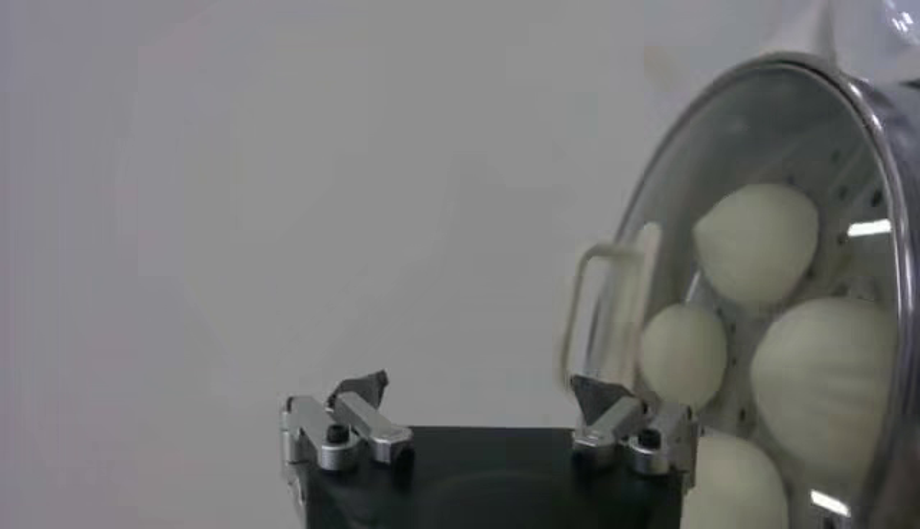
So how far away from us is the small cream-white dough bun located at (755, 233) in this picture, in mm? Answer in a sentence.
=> The range from the camera to the small cream-white dough bun located at (755, 233) is 275 millimeters.
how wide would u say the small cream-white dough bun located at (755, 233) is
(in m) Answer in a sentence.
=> A gripper closing on the small cream-white dough bun located at (755, 233) needs an opening of about 0.073 meters.
